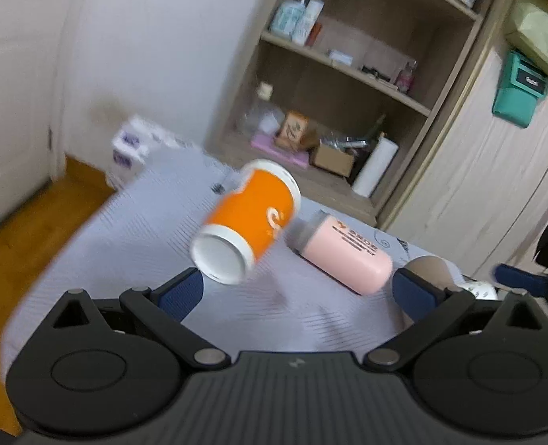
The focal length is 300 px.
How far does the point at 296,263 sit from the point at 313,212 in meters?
0.138

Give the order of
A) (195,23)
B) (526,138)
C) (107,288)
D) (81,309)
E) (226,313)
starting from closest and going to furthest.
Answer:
(81,309)
(107,288)
(226,313)
(526,138)
(195,23)

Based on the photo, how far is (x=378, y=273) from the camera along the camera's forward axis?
332mm

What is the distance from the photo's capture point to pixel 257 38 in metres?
0.608

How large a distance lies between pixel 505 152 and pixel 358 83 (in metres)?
0.520

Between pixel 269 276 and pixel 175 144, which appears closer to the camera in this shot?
pixel 269 276

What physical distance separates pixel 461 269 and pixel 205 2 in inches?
50.40

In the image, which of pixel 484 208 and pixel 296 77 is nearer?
pixel 484 208

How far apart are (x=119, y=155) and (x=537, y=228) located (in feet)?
4.578

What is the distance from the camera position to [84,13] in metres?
0.827

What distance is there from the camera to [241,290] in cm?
29.1

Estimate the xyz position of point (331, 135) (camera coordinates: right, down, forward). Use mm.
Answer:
(196, -299, 978)

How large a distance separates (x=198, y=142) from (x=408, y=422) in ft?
3.918

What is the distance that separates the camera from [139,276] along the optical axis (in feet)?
0.826

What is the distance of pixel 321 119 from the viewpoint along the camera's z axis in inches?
37.65

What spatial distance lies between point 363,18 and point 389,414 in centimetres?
102.5

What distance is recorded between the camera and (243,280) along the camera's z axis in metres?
0.304

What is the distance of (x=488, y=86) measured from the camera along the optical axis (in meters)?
0.518

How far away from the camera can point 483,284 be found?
14.82 inches

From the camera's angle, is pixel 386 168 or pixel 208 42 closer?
pixel 386 168

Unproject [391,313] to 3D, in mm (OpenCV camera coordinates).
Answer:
(149, 120, 349)

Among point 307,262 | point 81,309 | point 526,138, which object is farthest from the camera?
point 526,138

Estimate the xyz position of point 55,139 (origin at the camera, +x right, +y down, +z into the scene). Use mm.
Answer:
(-1071, -371, 1107)
